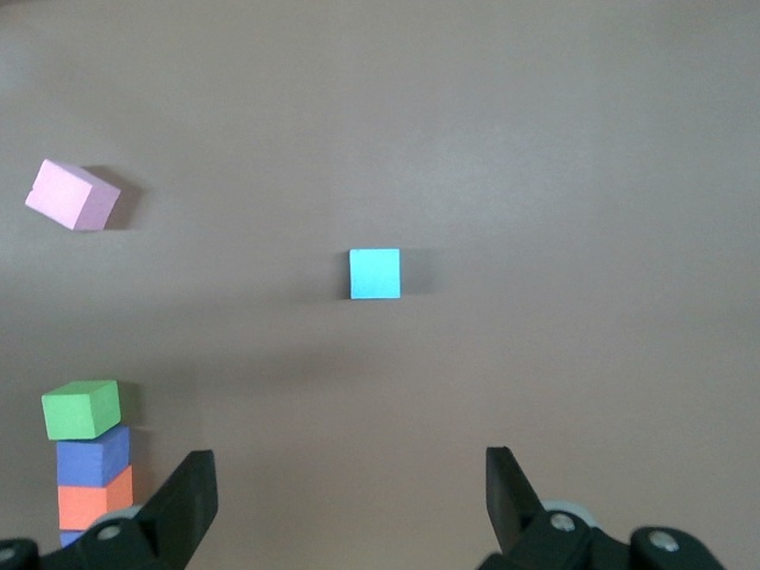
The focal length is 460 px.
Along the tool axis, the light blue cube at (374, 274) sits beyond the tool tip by 0.389m.
